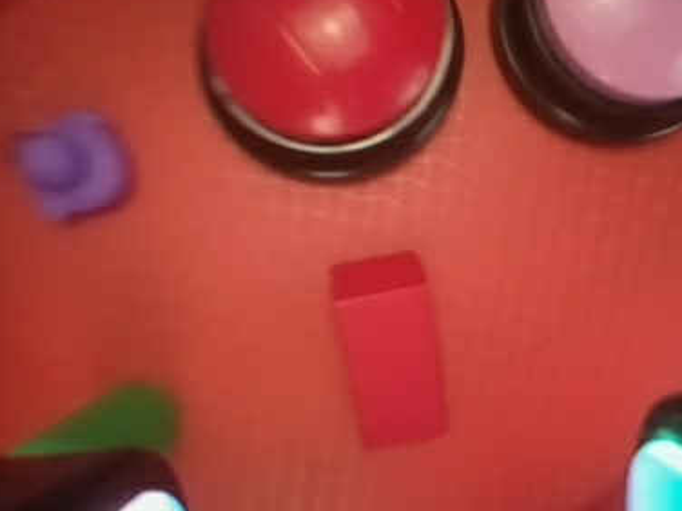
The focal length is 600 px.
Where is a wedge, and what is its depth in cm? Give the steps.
Pixel: (389, 345)
Opposite edges: (373, 258), (410, 441)
Apparent span = √((410 - 373)² + (441 - 258)²) = 187 px
True span ≈ 6.5 cm
Depth = focal length · true span / apparent span = 600 · 6.5 / 187 = 20.9 cm
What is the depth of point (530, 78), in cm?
19.8
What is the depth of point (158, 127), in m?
0.206
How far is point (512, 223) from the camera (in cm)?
21.3
